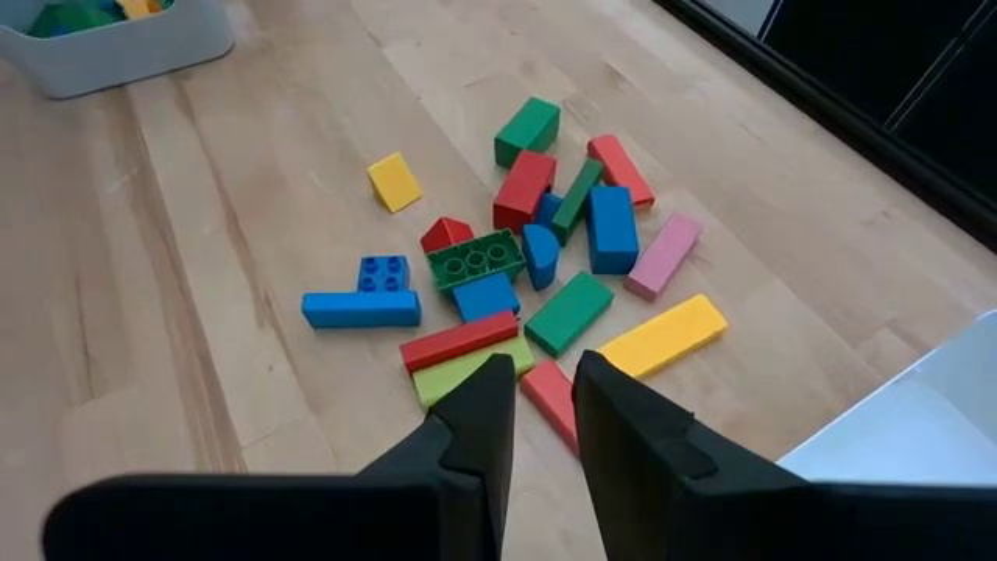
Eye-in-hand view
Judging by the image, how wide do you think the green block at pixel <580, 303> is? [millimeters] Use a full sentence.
Measured across, the green block at pixel <580, 303> comes to 31 millimeters.
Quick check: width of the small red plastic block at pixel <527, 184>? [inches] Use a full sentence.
The physical width of the small red plastic block at pixel <527, 184> comes out to 1.3 inches.
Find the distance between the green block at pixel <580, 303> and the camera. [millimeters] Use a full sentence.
The z-distance from the camera to the green block at pixel <580, 303> is 346 millimeters.
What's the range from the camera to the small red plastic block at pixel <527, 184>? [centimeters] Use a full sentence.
The camera sees the small red plastic block at pixel <527, 184> at a depth of 38.1 centimeters.
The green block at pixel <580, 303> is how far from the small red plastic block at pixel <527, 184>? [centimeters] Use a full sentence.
From the small red plastic block at pixel <527, 184> to the green block at pixel <580, 303> it is 10.1 centimeters.
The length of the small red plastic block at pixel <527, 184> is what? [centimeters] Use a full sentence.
Tip to tip, the small red plastic block at pixel <527, 184> measures about 6.9 centimeters.
